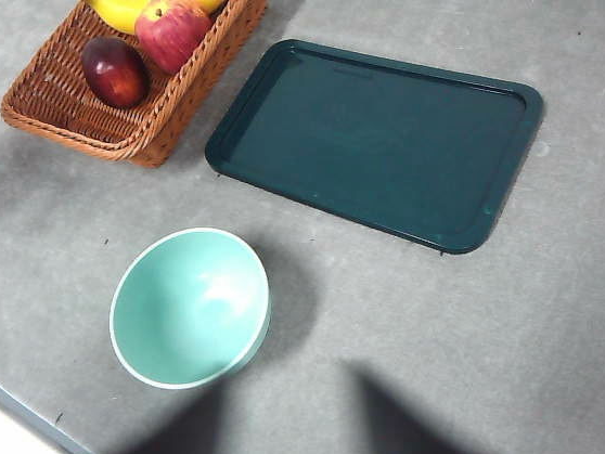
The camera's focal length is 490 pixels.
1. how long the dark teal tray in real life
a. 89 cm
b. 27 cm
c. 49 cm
b. 27 cm
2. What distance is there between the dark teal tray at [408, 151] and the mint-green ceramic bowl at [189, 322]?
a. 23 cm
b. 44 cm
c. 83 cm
a. 23 cm
